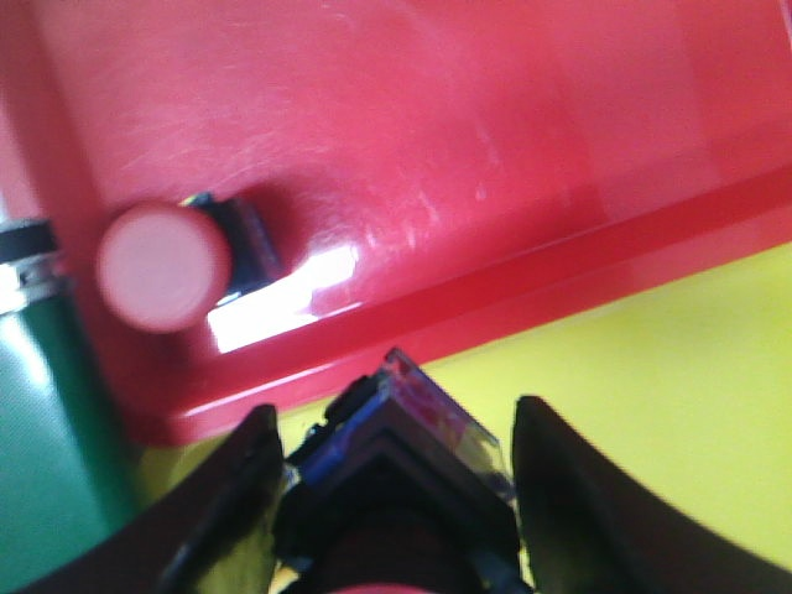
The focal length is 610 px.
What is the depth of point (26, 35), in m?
0.244
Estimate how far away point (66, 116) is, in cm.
24.9
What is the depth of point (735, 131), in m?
0.247
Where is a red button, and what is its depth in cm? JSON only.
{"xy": [163, 266], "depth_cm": 17.8}
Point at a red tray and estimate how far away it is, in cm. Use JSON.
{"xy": [468, 173], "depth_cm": 25.2}
